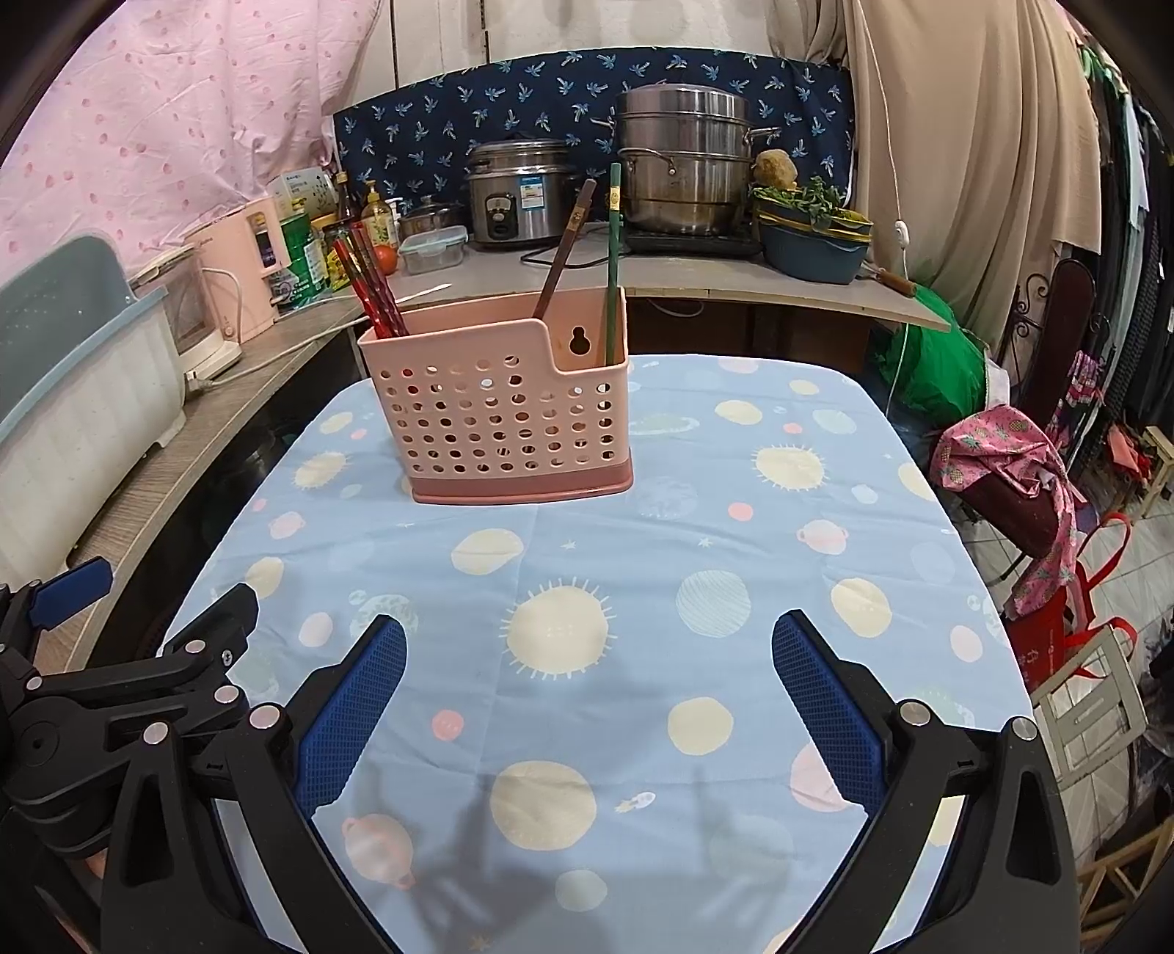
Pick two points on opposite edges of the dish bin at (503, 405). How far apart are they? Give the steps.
Real span: about 15.9 cm
Edge pixels: (490, 297), (505, 502)
Span in the image = sqrt((505 - 490)^2 + (502 - 297)^2) = 206 px
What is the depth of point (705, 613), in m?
0.266
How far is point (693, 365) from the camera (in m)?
0.510
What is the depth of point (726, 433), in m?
0.404
